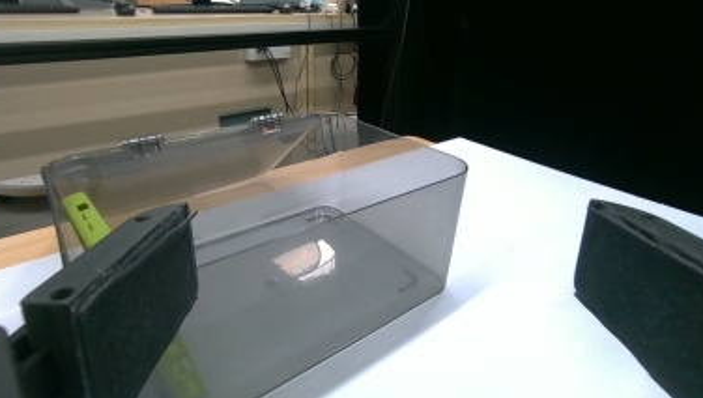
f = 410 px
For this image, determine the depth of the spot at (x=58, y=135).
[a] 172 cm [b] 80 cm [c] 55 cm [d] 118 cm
[d] 118 cm
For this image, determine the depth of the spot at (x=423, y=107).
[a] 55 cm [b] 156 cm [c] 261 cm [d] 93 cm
[b] 156 cm
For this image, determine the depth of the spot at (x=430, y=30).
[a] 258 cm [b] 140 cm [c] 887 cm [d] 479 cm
[b] 140 cm
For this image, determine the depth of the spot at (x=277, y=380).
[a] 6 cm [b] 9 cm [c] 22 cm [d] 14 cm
[c] 22 cm
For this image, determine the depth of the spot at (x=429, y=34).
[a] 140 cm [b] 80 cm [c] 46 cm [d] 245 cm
[a] 140 cm
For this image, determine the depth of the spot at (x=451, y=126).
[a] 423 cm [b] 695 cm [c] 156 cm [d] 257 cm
[c] 156 cm
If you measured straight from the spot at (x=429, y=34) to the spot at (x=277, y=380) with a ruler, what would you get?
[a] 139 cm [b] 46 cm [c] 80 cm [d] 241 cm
[a] 139 cm
